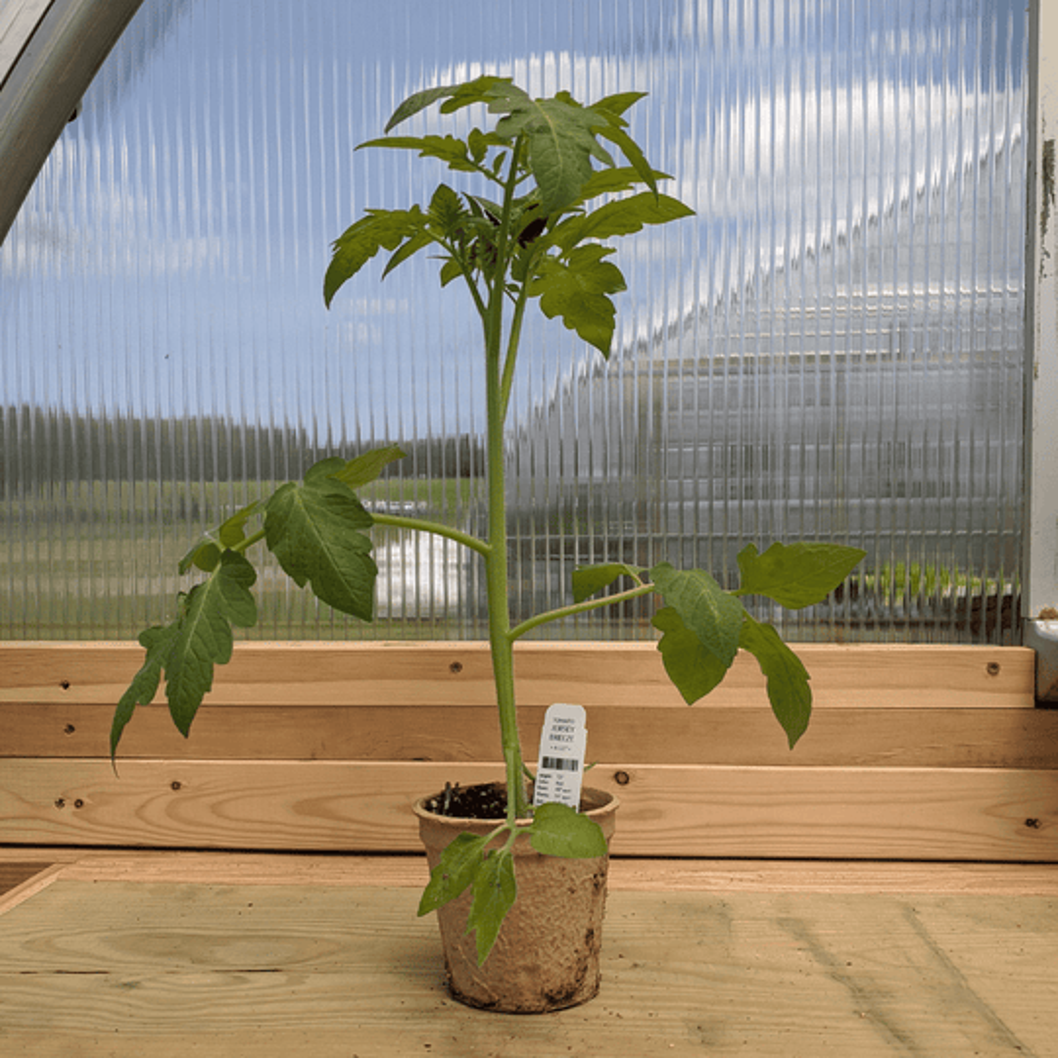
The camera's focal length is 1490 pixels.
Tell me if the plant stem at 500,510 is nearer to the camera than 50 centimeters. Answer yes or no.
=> No.
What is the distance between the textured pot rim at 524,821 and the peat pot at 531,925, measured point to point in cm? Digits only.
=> 4.6
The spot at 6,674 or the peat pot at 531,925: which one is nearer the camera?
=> peat pot at 531,925
